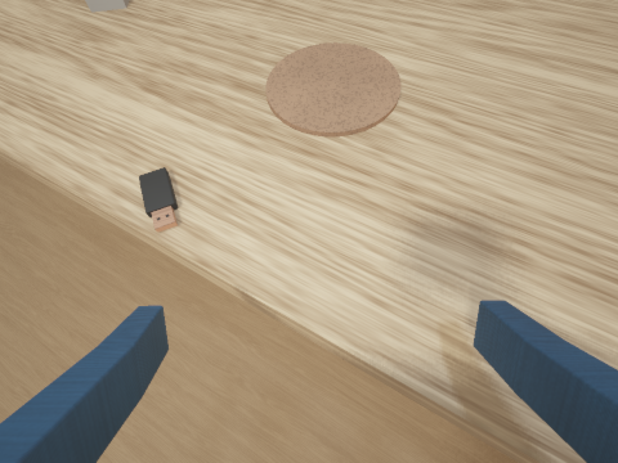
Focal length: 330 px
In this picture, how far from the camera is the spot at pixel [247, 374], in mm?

827 mm.

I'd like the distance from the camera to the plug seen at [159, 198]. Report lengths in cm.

18.9 cm.

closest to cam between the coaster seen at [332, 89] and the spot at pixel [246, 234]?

The spot at pixel [246, 234].

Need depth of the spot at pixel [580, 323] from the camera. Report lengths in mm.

163 mm.

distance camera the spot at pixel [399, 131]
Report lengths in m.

0.221 m.

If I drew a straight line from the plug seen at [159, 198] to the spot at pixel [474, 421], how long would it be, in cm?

18.9 cm.

